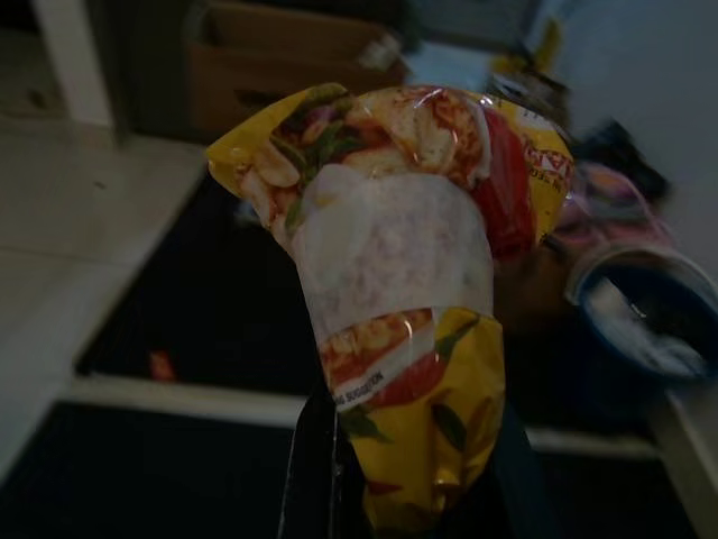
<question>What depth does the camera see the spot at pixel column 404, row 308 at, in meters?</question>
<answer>0.062m</answer>
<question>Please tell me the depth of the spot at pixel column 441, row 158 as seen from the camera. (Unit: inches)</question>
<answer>2.8in</answer>
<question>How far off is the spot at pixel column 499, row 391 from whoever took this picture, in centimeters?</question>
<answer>6.3cm</answer>
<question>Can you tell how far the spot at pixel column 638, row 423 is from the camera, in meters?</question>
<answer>0.989m</answer>
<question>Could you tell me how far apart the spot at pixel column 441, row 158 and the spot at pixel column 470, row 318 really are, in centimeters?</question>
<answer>2.6cm</answer>
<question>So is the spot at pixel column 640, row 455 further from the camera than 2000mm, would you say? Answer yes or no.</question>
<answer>No</answer>
